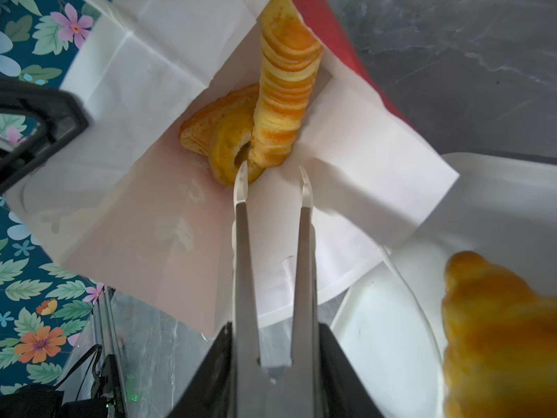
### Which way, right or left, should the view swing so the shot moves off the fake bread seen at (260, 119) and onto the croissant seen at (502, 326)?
right

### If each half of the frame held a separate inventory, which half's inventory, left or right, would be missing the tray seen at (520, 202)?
left

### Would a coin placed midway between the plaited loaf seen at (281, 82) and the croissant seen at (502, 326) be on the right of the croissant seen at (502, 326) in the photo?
no

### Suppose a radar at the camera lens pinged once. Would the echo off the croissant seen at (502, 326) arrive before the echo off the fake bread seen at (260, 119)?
yes

